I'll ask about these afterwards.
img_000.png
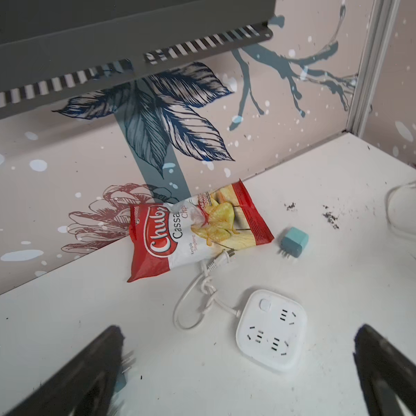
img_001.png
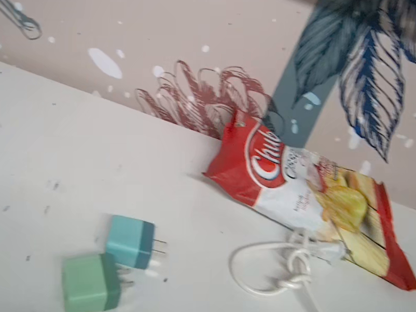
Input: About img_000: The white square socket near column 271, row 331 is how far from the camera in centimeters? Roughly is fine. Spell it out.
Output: Thirty-five centimetres
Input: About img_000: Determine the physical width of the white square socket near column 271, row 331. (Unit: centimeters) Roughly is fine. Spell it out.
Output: Ten centimetres
